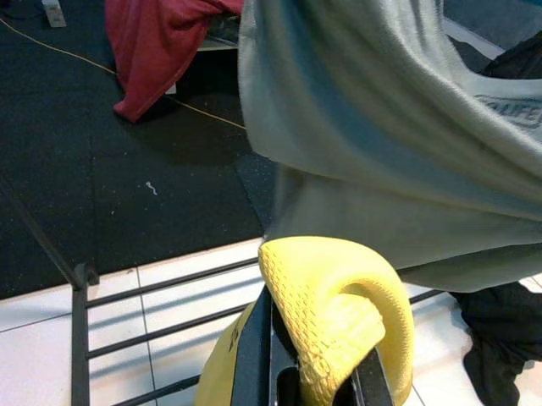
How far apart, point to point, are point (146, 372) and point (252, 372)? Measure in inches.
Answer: Close to 32.2in.
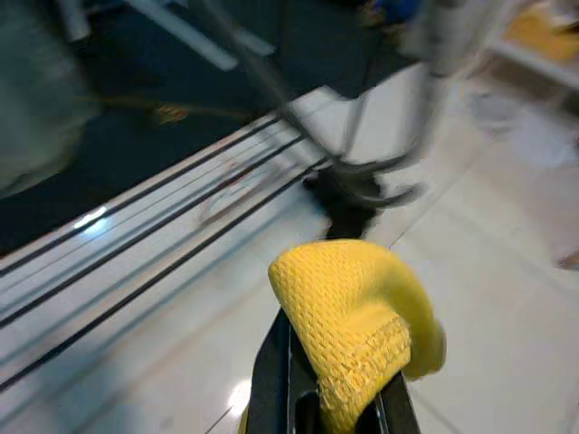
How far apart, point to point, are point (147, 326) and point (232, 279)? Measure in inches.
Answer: Close to 8.6in.
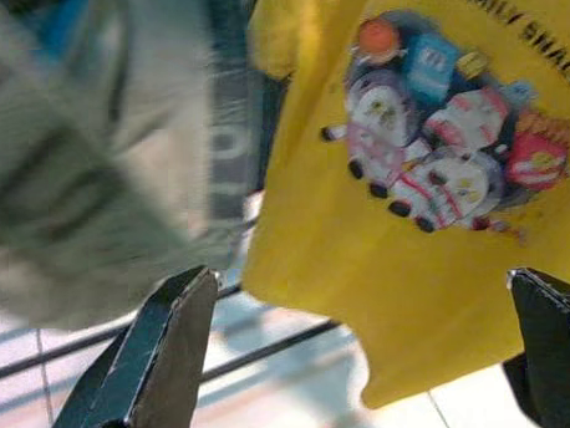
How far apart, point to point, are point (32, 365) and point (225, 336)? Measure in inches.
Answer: Close to 11.8in.
